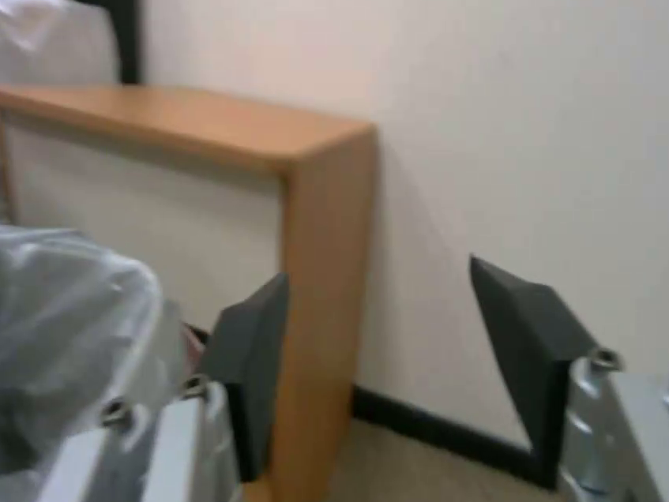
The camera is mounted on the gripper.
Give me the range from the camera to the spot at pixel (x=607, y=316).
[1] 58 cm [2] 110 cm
1

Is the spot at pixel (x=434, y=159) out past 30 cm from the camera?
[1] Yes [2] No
1

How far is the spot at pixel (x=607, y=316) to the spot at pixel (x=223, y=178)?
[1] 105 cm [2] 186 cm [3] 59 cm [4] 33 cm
3

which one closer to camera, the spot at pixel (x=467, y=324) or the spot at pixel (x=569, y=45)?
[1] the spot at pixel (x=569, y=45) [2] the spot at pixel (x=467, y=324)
1

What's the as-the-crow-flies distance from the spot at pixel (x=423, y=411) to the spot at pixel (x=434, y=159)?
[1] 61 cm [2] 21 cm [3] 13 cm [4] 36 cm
4

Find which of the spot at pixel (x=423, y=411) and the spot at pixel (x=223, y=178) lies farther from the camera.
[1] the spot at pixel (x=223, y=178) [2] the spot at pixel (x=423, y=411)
2

